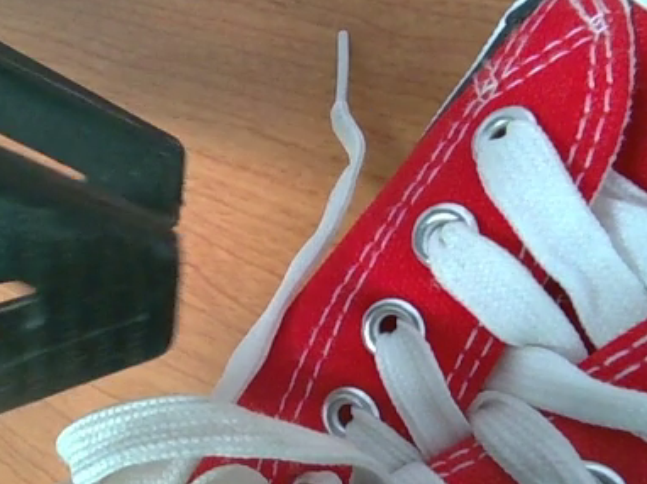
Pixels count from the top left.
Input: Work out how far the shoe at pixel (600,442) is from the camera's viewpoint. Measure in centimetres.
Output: 8.5 centimetres
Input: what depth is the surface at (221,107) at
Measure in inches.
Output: 7.0 inches
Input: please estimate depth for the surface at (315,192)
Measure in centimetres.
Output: 16.1 centimetres
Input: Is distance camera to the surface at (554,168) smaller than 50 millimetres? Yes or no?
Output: no
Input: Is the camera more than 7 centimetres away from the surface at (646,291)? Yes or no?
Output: yes
